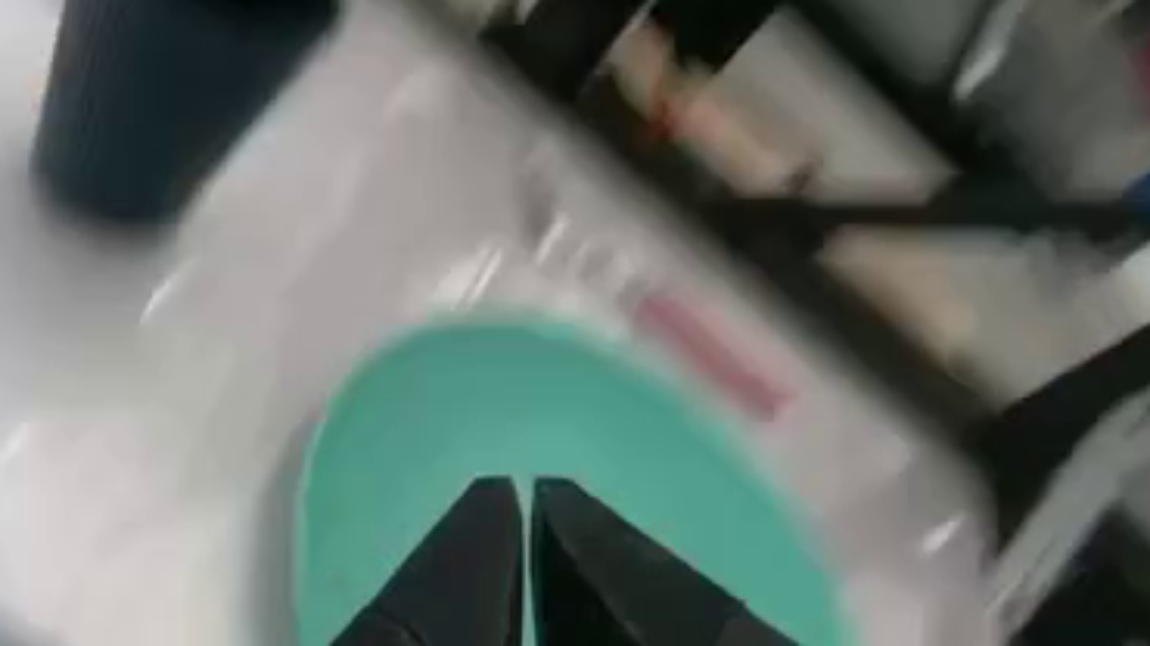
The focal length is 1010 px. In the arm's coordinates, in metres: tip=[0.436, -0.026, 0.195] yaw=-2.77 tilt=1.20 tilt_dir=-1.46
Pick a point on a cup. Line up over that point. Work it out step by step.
Cup: pixel (153, 38)
Where the gripper would land: below the image
Gap right in the image ≈ -0.047 m
Gap up in the image ≈ 0.192 m
Image right, in the arm's axes = (cos(yaw), sin(yaw)) = (cos(-2.77), sin(-2.77)) = (-0.932, -0.363)
Image up, in the arm's axes = (-sin(yaw), cos(yaw)) = (0.363, -0.932)
Move = gap right × image right + gap up × image up = -0.047 × (-0.932, -0.363) + 0.192 × (0.363, -0.932) = (0.113, -0.162) m
Target = tip + move = (0.436, -0.026) + (0.113, -0.162) = (0.549, -0.188) m
Distance to move = √(0.113² + (-0.162)²) = 0.198 m
Lined up before moving (within 0.02 m)? 0.198 ≥ 0.02, so no
